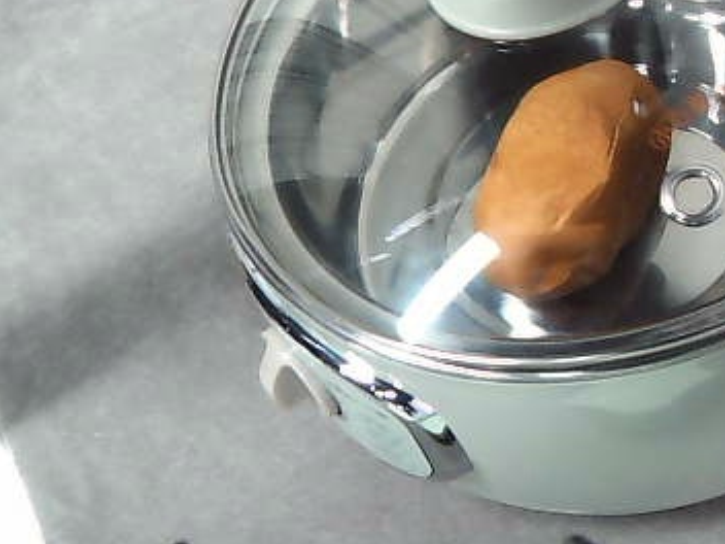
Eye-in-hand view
Prompt: Is it the point at <623, 297> or the point at <110, 126> that's farther from the camera?
Response: The point at <110, 126>.

Prompt: The point at <235, 388> and the point at <620, 351>: which one is nearer to the camera?
Response: The point at <620, 351>.

Prompt: Find the distance between the point at <666, 431> and the camera.
Response: Roughly 26.0 centimeters.

Prompt: Find the depth of the point at <359, 514>.
Response: Roughly 38.1 centimeters.

Prompt: How far does the point at <666, 431> sit from the point at <110, 126>?
Response: Roughly 39.8 centimeters.

Prompt: how far away is the point at <386, 124> from the camera in this shot
Response: Roughly 40.6 centimeters.

